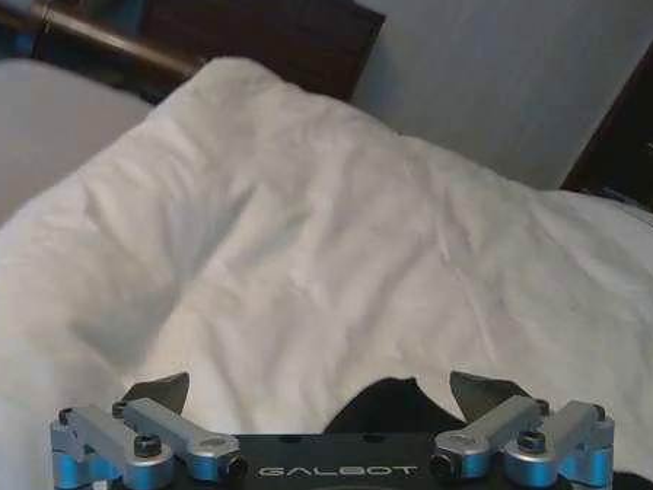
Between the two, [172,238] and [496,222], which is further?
[496,222]

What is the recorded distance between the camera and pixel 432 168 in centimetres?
136.3

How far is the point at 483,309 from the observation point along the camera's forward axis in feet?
2.31

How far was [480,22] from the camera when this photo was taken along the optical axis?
339.6 centimetres

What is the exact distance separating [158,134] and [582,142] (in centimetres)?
350.6

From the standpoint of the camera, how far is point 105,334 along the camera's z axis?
1.206ft

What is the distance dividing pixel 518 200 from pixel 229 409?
3.921 feet

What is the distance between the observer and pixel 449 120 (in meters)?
3.62

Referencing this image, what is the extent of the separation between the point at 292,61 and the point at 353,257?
248.2cm

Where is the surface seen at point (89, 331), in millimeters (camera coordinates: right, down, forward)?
(-148, 54, 350)

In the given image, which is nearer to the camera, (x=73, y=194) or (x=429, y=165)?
(x=73, y=194)

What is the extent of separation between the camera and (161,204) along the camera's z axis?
22.21 inches

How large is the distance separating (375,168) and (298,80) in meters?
2.07

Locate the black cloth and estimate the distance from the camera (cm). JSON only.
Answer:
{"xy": [382, 409], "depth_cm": 42.8}

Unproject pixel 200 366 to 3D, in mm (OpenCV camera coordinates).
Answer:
(-93, 90, 419)

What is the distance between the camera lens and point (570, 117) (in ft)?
11.97

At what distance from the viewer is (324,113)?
1.35 meters

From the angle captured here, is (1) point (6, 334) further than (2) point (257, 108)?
No
